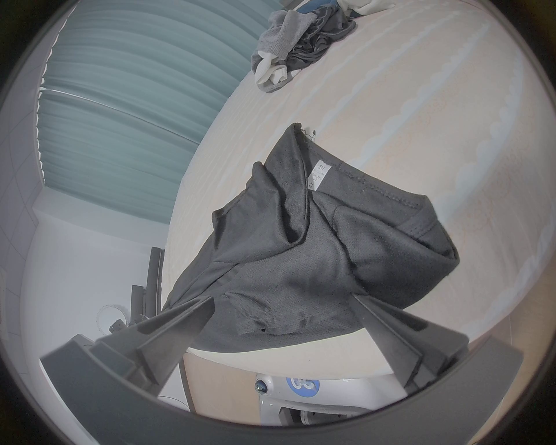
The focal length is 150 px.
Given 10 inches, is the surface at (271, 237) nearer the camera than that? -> Yes
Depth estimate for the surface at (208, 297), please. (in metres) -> 0.085
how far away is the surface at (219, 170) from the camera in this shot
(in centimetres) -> 39.6
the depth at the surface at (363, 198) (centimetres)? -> 10.4
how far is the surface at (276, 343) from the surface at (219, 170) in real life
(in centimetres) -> 41.5
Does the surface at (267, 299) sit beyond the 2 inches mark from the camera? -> Yes
